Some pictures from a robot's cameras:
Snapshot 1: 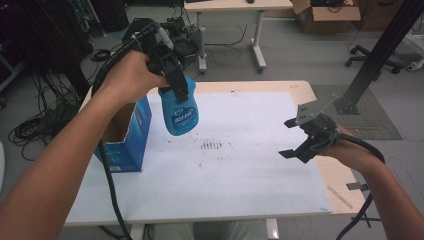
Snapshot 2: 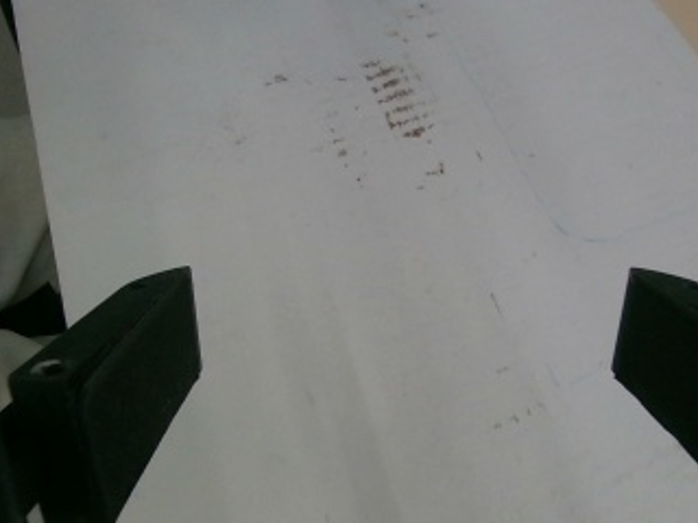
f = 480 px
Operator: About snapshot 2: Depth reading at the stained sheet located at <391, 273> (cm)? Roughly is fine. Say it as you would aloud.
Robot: Twenty-nine centimetres
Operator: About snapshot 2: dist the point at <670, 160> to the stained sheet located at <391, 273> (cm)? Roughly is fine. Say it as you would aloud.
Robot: Twenty-three centimetres
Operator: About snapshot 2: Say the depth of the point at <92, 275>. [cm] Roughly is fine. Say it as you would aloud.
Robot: Twenty-eight centimetres
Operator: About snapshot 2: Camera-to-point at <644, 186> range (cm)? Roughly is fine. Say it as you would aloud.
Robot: Thirty-three centimetres
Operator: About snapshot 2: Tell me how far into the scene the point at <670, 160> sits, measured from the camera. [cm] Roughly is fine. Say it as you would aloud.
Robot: Thirty-four centimetres
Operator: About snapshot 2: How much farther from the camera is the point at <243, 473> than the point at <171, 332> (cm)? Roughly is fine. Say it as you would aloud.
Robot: Sixteen centimetres
